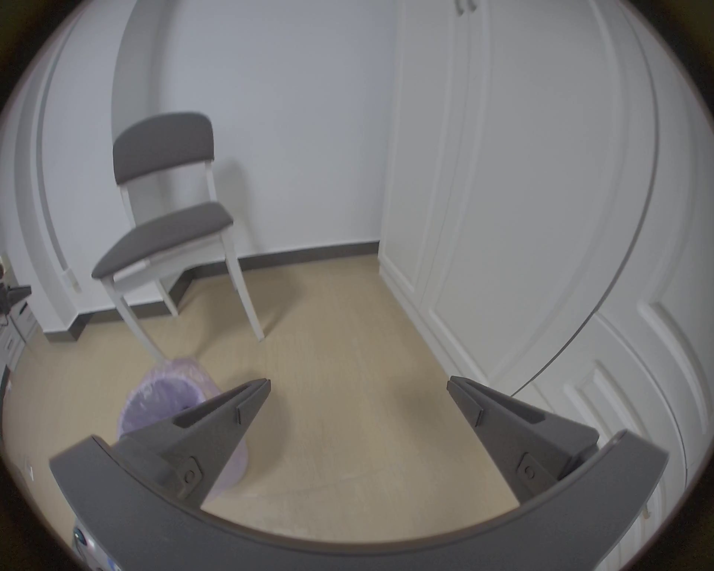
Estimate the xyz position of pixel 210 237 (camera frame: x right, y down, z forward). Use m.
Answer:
(-0.358, -0.118, 0.394)

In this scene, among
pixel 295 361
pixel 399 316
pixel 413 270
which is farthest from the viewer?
pixel 399 316

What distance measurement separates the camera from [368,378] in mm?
560

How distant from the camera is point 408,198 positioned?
61.6cm

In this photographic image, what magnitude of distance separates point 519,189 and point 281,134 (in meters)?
0.892

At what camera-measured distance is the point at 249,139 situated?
2.111ft

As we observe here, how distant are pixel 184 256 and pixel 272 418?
47.5cm

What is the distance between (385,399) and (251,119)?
3.828 feet

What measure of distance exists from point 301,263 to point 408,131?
2.723 feet

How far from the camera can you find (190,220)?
0.399 m

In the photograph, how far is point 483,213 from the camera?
0.354 meters

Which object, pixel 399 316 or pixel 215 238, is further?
pixel 399 316

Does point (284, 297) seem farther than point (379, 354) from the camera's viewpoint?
Yes

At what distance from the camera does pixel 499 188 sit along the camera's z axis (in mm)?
302

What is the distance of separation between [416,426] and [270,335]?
0.565m

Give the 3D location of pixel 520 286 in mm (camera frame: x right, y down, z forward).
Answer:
(312, 0, 298)

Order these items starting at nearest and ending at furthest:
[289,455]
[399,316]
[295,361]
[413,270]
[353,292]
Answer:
[289,455], [295,361], [413,270], [399,316], [353,292]

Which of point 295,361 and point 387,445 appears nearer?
point 387,445

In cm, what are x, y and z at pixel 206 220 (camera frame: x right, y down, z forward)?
(-37.0, -16.0, 38.6)

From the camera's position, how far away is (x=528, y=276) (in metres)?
0.279

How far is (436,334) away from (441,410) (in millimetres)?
235

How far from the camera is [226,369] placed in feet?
1.750

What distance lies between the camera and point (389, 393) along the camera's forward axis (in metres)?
0.522
